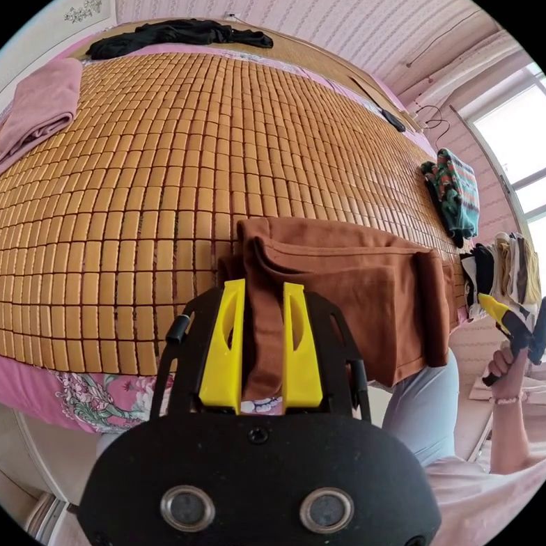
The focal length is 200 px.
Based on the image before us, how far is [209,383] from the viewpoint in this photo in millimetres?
62

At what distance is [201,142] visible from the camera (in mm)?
262

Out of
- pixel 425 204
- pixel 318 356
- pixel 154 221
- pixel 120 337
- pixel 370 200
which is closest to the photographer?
pixel 318 356

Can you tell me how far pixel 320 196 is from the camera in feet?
1.07

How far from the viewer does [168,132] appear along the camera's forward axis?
0.24m

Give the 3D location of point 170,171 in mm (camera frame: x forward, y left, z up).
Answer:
(230, 141, 143)

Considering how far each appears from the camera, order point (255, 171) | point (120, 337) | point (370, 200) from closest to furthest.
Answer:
point (120, 337), point (255, 171), point (370, 200)

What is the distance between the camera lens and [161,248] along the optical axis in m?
0.20

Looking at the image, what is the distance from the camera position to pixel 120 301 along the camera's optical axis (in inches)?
6.87

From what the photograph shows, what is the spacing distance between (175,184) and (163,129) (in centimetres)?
13.0

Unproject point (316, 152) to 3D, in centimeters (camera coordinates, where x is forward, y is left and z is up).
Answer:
(36.3, -9.3, 25.3)

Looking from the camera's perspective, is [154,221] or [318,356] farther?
[154,221]

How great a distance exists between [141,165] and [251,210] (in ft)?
0.58

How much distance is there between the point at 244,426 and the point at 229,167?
312 millimetres

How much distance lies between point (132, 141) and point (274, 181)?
243mm

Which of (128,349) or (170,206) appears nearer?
(128,349)

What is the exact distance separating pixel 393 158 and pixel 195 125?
24.00 inches

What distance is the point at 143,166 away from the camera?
0.22 metres

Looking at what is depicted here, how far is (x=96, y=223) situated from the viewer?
176 mm

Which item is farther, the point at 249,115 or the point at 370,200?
the point at 370,200

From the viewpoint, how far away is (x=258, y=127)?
1.036ft

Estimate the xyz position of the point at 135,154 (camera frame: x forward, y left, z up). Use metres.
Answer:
(0.217, 0.202, 0.179)
